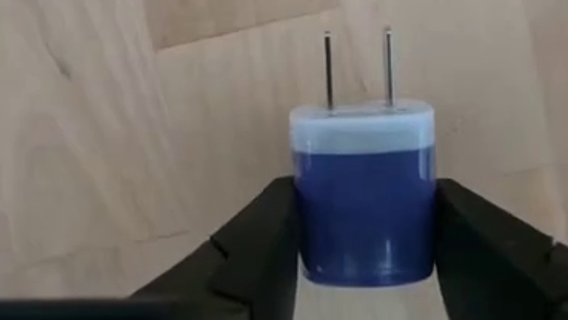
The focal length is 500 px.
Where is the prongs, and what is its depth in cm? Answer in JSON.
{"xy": [388, 71], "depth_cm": 12.5}
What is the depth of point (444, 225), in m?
0.093
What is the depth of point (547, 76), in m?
0.129
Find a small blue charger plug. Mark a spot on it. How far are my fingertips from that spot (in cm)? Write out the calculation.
Where the fingertips would meet: at (363, 200), depth ≈ 10.9 cm
Small blue charger plug: at (362, 180), depth ≈ 9.1 cm
Ahead = object depth − fingertip depth = 9.1 − 10.9 = -1.8 cm
Right of the fingertips ≈ -0.2 cm
Down from the fingertips ≈ -0.6 cm
Straight-line distance = √(ahead² + right² + down²) = √((-1.8)² + (-0.2)² + (-0.6)²) = 1.9 cm
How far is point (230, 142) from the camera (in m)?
0.125
